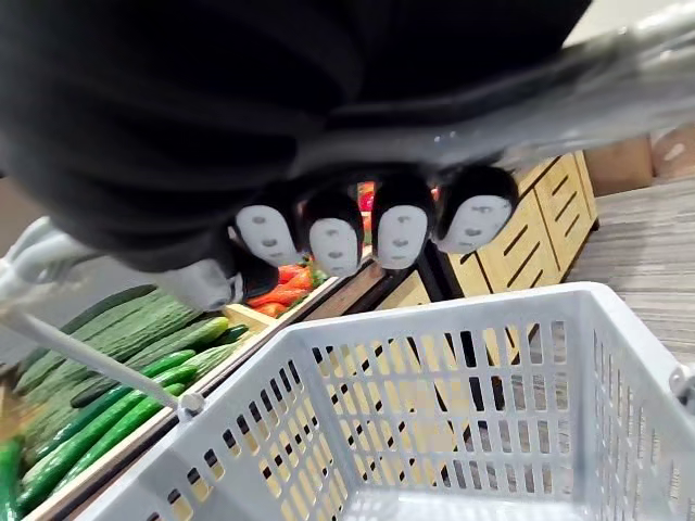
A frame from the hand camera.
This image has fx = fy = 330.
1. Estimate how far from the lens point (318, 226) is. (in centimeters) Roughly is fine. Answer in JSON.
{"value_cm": 8}
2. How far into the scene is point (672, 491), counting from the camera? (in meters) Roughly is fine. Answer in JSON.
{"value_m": 0.12}
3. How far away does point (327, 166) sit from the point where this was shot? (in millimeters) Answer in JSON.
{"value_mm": 79}
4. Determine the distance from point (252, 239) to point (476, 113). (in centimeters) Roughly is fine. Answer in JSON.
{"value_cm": 6}
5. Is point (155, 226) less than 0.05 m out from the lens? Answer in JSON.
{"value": false}
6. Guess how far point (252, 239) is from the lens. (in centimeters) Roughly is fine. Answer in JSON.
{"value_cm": 8}
